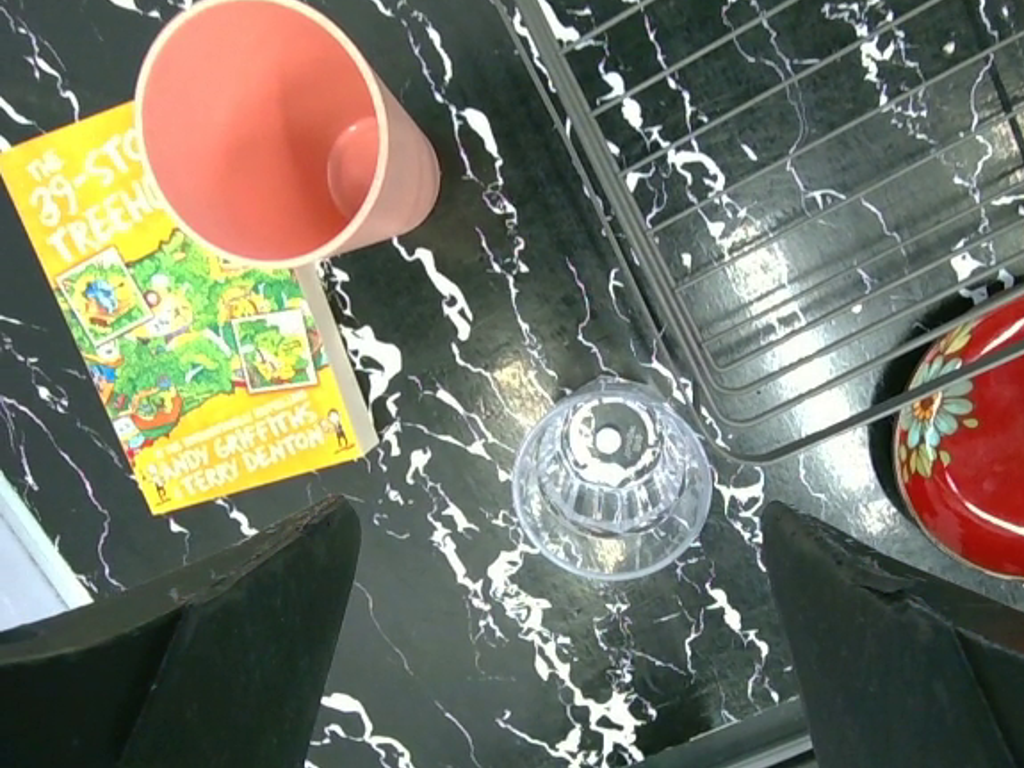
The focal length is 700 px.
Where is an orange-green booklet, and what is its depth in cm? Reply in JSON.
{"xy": [216, 359], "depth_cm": 35.8}
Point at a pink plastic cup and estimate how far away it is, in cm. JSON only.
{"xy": [282, 154], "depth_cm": 31.4}
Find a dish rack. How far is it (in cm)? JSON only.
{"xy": [828, 171], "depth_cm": 34.2}
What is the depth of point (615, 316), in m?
0.365
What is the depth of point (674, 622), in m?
0.403
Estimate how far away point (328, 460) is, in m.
0.365
